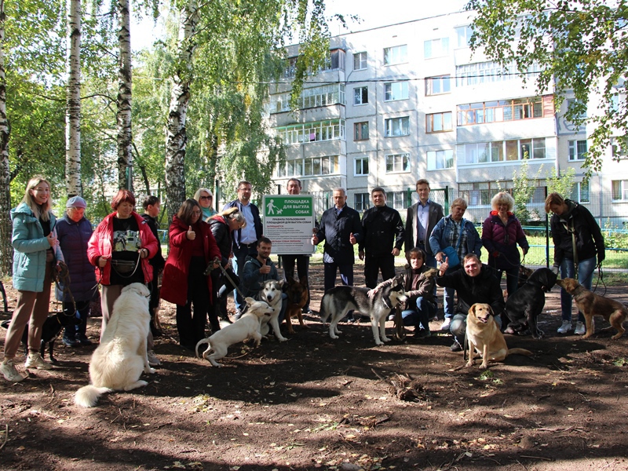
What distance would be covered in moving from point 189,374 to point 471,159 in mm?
30695

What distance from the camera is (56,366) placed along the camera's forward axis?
17.5 ft

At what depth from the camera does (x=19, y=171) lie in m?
24.2

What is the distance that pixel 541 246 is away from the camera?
16453 mm

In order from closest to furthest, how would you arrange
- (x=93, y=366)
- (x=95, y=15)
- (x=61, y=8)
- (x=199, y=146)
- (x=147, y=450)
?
(x=147, y=450), (x=93, y=366), (x=95, y=15), (x=61, y=8), (x=199, y=146)

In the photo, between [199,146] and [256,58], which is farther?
[199,146]

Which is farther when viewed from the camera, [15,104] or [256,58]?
[15,104]

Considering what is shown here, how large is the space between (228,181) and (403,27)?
59.4 feet

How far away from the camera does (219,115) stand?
27545 millimetres

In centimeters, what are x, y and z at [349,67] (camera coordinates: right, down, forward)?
(280, -1316, 3787)

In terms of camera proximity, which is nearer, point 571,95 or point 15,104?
point 15,104

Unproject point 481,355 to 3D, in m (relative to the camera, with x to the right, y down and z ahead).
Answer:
(1.86, 1.34, 5.36)

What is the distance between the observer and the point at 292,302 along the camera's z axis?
21.9ft

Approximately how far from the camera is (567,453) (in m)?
3.37

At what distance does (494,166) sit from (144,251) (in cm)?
3017

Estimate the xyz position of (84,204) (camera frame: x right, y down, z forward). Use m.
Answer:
(-2.89, -0.39, 6.15)

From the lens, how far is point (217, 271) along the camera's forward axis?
6028 mm

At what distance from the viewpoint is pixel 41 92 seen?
19462mm

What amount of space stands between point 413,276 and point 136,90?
29.5 meters

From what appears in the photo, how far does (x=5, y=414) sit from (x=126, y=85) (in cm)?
757

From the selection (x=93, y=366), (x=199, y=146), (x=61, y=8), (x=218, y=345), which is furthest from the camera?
(x=199, y=146)

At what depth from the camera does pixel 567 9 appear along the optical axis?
32.5 ft

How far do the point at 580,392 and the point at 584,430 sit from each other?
88cm
